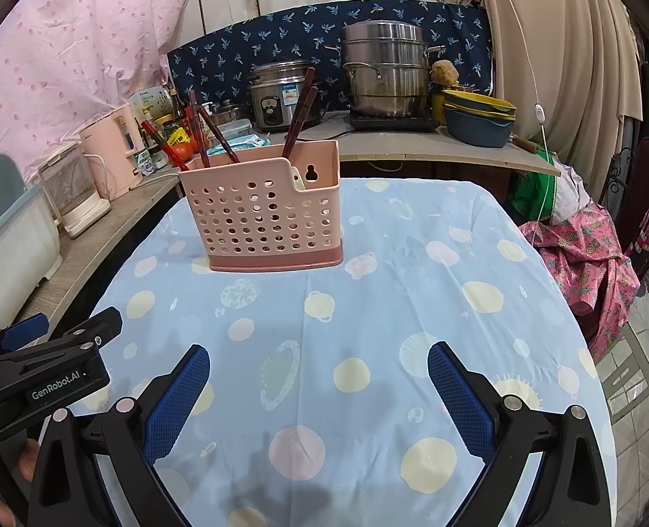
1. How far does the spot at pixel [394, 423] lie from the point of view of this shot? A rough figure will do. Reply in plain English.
I'd estimate 19 cm.
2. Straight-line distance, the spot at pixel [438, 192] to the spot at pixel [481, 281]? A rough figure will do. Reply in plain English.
It comes to 23 cm.
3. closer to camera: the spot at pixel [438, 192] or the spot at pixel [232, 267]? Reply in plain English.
The closer one is the spot at pixel [232, 267].
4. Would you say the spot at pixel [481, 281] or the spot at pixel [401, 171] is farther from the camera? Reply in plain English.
The farther one is the spot at pixel [401, 171].
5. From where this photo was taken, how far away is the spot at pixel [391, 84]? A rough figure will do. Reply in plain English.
65 cm from the camera.
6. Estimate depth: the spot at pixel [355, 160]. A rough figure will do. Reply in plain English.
Looks like 61 cm.
